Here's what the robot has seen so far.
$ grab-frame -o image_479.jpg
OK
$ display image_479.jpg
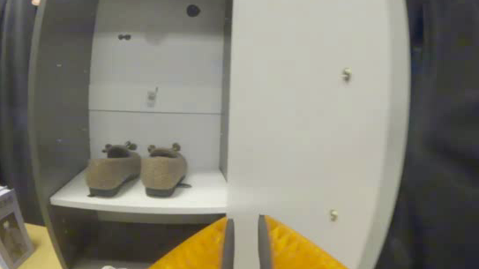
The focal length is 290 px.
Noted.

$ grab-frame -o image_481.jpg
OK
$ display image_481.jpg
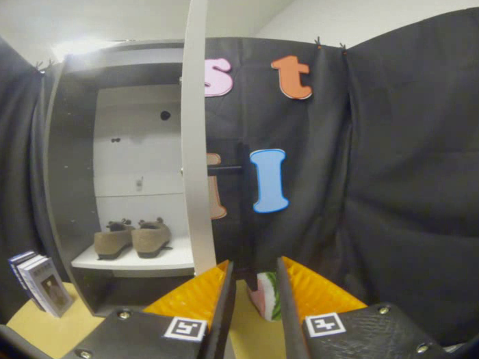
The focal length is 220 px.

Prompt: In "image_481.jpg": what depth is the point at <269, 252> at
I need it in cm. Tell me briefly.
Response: Depth: 99.9 centimetres.

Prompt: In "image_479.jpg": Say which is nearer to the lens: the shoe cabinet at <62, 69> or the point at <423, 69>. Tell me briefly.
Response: Going with the shoe cabinet at <62, 69>.

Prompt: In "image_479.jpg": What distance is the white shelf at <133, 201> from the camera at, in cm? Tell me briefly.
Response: Roughly 47.3 centimetres.

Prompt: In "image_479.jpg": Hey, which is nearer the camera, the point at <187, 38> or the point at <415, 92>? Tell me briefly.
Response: The point at <187, 38>.

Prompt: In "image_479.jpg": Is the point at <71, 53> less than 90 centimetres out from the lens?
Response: yes

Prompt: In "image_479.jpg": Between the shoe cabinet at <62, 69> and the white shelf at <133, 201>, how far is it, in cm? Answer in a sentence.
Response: That's roughly 33.3 centimetres.

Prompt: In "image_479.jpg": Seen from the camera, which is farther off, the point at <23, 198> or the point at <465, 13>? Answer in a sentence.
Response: That's the point at <23, 198>.

